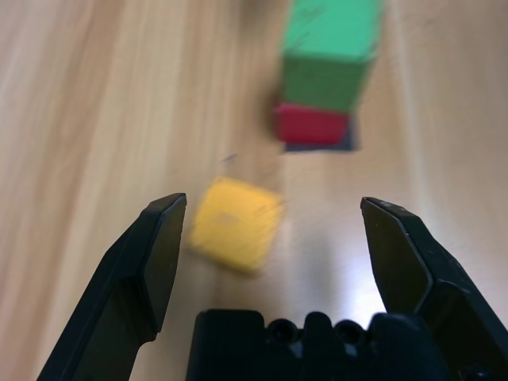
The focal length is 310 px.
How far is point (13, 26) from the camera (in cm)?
27.5
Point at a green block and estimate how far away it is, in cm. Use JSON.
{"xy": [330, 40], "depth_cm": 13.4}
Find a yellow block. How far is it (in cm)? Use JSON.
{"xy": [236, 220], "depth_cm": 15.1}
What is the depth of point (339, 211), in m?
0.185
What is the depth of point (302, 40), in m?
0.136
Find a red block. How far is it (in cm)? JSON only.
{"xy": [302, 125], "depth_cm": 18.4}
